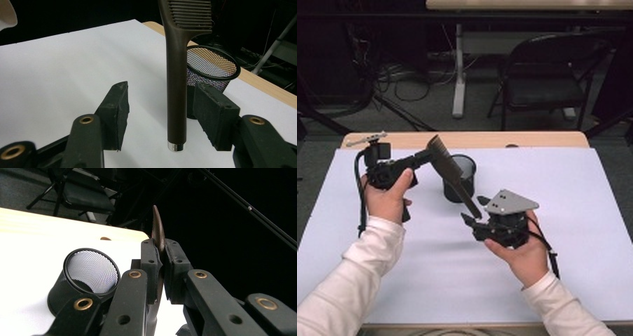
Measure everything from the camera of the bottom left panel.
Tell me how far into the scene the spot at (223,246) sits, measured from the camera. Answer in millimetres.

The depth is 1133 millimetres.

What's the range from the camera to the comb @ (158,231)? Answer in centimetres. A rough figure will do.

Looks like 11 centimetres.

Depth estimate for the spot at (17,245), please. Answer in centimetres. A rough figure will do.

Around 28 centimetres.

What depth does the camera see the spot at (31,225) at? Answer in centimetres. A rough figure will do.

35 centimetres, roughly.

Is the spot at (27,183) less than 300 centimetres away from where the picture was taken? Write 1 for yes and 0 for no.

1

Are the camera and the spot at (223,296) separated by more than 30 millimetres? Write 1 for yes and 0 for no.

1

